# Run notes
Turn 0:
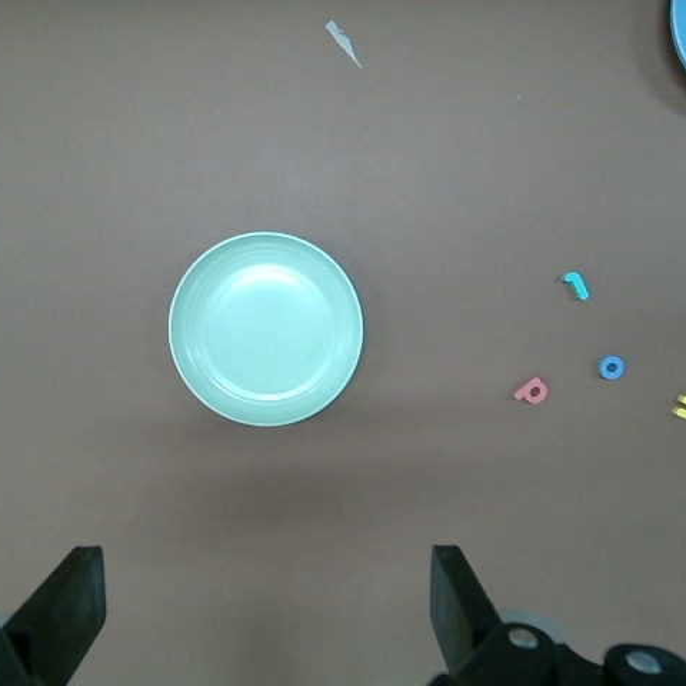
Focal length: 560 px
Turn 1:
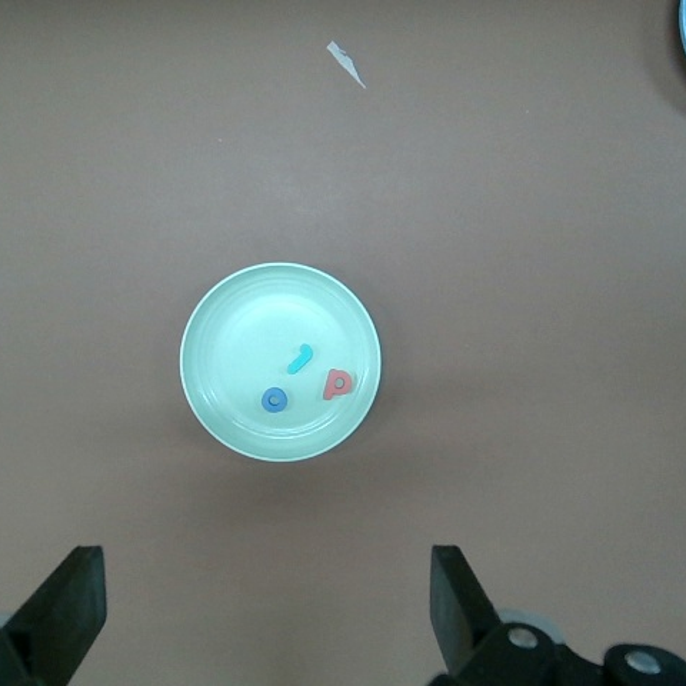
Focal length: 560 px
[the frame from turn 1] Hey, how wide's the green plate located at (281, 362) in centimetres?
19.6
